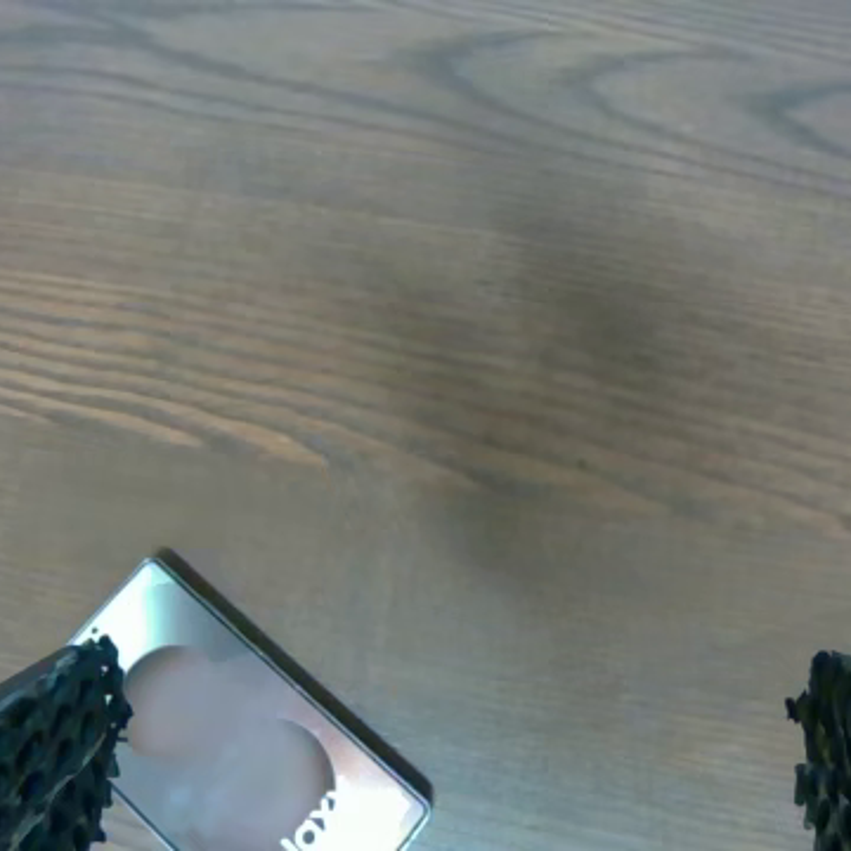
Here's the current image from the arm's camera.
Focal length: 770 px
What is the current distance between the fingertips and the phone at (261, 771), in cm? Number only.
25.4

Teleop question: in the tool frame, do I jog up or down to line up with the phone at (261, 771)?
down

